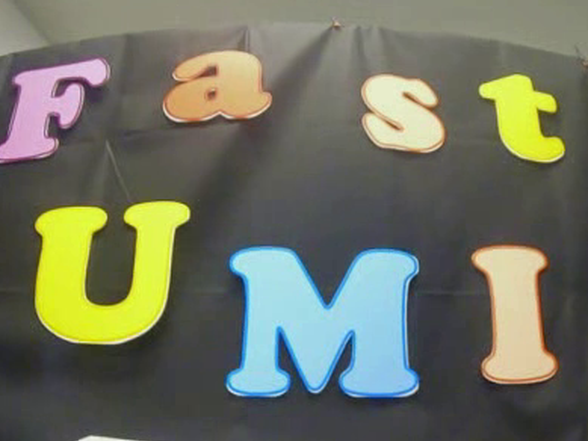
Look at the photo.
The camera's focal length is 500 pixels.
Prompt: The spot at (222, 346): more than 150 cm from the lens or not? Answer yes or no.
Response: no

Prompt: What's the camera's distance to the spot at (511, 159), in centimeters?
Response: 98.8 cm

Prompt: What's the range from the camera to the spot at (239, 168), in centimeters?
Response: 97.6 cm

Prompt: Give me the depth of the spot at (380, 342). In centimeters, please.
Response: 82.5 cm

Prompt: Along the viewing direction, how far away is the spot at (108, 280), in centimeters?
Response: 87.4 cm

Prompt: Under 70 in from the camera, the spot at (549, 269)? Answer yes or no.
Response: yes

